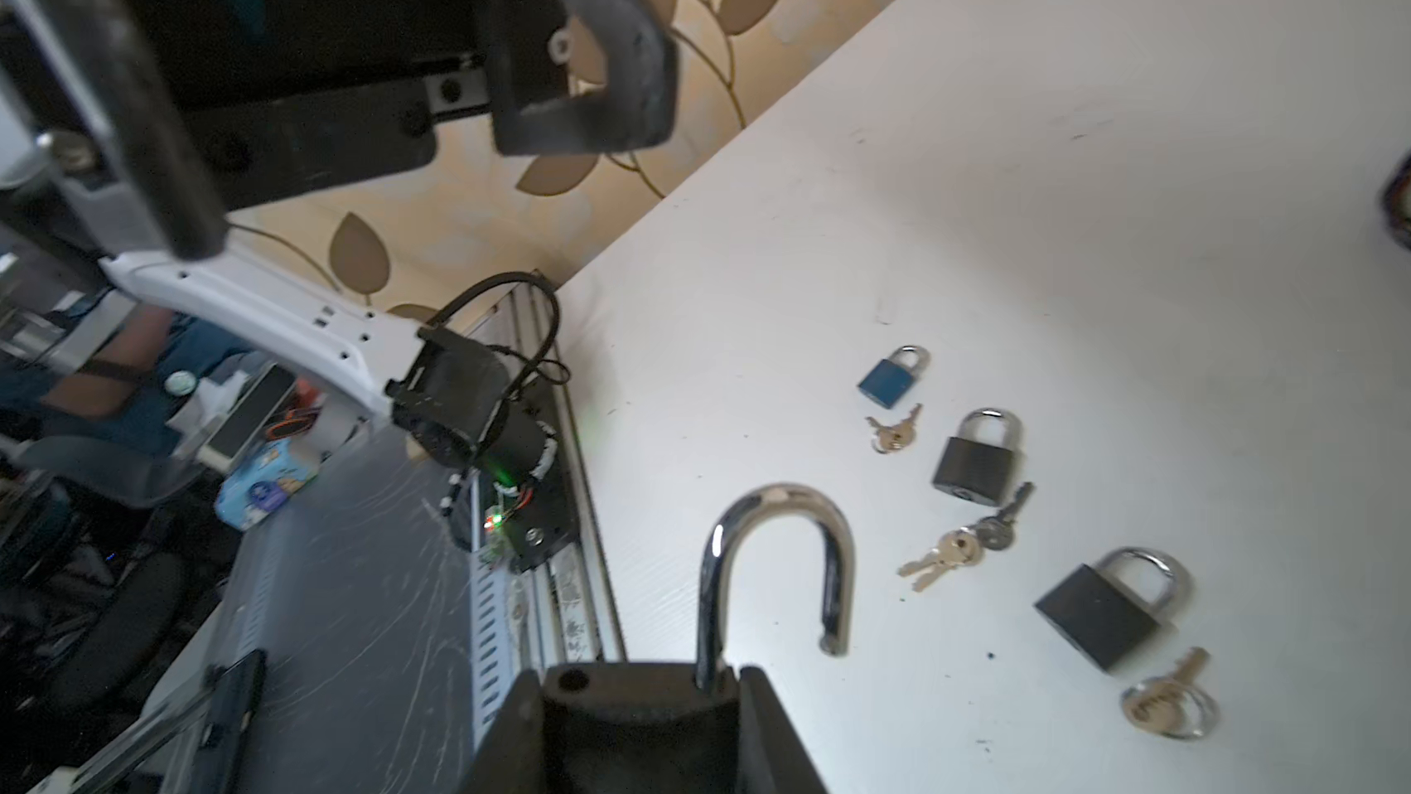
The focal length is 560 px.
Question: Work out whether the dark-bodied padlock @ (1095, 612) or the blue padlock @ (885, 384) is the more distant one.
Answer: The blue padlock.

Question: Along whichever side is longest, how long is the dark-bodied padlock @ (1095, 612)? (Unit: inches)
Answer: 2.1 inches.

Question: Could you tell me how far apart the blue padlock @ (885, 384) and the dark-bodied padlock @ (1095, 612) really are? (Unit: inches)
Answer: 6.1 inches.

